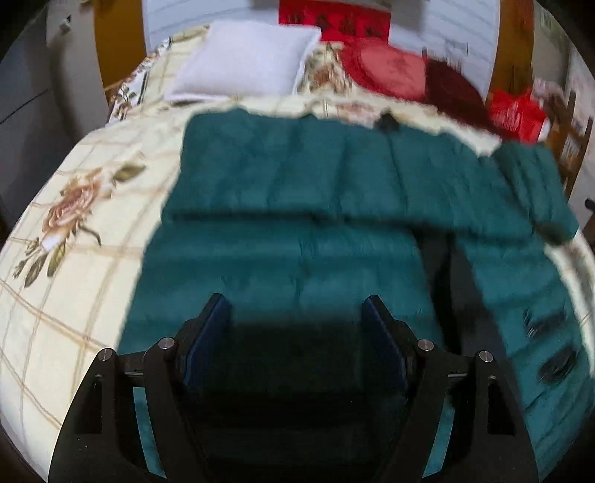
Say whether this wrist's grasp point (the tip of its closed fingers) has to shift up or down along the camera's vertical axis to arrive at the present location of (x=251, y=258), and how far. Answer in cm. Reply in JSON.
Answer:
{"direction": "up", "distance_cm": 2.5}

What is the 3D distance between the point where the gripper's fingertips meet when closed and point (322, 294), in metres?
0.018

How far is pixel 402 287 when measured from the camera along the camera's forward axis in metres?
0.136

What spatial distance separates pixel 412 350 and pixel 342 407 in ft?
0.171

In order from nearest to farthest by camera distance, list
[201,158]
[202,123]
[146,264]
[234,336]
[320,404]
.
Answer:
[320,404], [234,336], [146,264], [201,158], [202,123]

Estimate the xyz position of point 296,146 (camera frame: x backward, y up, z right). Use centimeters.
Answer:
(-20.6, 9.3, 0.2)

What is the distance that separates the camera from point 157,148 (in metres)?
0.335

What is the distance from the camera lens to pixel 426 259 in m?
0.152

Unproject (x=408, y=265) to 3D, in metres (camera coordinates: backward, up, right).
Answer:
(-0.149, -0.015, 0.082)

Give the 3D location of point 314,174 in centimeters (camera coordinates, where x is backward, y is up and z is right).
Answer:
(-17.8, 5.5, 1.6)

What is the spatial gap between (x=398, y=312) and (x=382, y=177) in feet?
0.357

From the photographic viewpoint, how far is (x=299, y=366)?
0.109m

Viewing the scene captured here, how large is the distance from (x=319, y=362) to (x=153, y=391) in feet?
0.278

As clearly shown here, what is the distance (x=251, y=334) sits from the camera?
120mm

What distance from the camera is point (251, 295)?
13.4 cm

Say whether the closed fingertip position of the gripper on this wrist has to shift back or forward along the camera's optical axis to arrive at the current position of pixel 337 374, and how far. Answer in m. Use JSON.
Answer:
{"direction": "back", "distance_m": 0.026}

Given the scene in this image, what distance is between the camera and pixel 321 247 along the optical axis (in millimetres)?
157

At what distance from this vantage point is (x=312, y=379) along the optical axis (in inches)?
4.08

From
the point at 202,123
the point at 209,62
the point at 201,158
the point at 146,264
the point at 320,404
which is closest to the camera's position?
the point at 320,404

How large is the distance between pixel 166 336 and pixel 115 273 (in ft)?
0.379

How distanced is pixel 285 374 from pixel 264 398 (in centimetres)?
1.7

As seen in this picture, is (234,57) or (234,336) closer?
(234,336)

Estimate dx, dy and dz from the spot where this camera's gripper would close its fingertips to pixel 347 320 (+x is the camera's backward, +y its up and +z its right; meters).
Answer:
(0.006, -0.009, 0.031)

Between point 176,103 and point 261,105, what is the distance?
1.035 ft

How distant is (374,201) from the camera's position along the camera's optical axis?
163 mm

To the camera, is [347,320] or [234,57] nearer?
[347,320]
